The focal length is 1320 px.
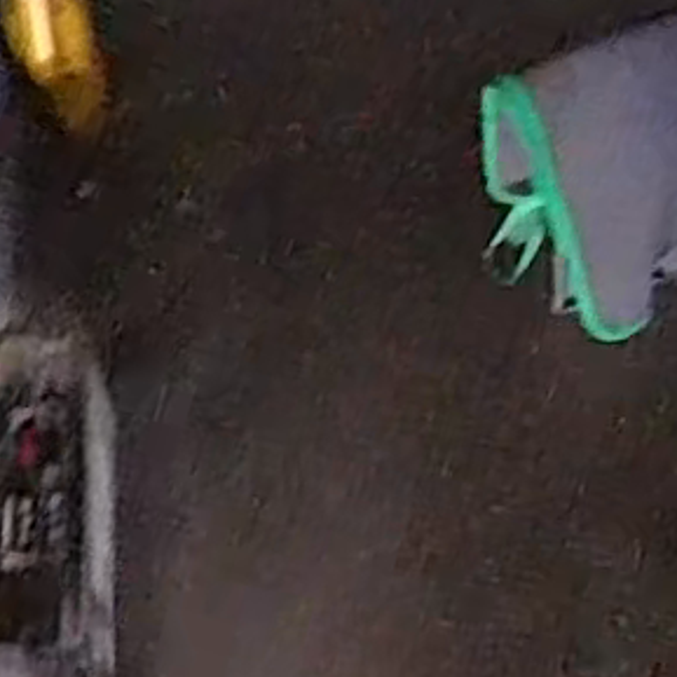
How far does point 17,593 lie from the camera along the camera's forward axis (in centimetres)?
145.8

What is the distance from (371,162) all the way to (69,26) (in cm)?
57.0

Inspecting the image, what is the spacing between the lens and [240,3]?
5.789ft

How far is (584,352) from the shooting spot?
1.730 m

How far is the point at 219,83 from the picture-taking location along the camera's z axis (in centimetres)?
186.9

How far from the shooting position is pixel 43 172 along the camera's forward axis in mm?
1844

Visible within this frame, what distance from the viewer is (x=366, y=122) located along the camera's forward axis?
5.274 ft

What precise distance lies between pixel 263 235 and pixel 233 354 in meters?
0.154

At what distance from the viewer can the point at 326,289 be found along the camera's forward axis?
1.662 m

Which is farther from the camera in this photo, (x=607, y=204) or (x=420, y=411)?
(x=420, y=411)

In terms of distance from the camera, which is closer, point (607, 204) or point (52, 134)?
point (607, 204)

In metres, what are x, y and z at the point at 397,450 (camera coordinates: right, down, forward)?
(0.077, 0.147, 1.731)

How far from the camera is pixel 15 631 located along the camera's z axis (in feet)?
4.760

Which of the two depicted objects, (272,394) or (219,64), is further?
(219,64)

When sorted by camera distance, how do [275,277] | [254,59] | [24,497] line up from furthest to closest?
[254,59], [275,277], [24,497]

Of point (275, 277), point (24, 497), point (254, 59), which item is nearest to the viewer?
point (24, 497)

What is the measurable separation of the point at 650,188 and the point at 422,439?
0.464m

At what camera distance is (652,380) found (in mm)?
1758

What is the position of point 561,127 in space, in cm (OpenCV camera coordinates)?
(23.6, -22.3, 137.5)

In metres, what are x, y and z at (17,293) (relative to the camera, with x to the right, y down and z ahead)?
(-0.424, -0.060, 1.765)

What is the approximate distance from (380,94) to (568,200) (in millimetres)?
325

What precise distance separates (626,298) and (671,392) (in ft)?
0.745

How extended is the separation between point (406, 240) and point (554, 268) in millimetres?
206
